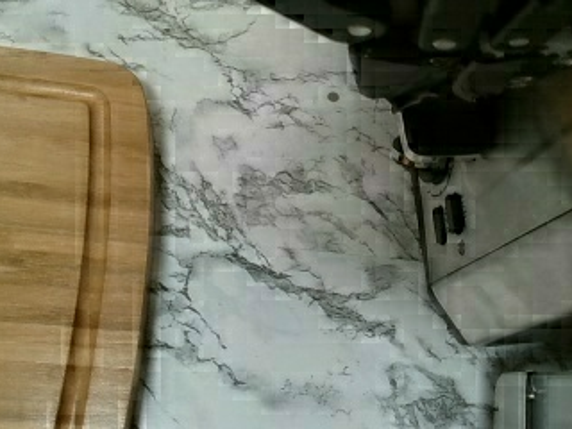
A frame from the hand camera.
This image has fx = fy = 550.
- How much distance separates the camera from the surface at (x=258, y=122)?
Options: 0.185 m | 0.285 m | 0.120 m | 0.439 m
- 0.285 m
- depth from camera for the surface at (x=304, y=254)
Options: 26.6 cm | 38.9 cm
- 26.6 cm
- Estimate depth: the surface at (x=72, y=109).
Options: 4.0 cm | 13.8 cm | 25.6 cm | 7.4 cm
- 25.6 cm
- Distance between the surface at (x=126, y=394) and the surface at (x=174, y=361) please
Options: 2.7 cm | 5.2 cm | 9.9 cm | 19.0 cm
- 2.7 cm
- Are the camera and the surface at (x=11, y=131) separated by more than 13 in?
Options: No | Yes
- No
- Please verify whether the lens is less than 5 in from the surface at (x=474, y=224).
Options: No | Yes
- No
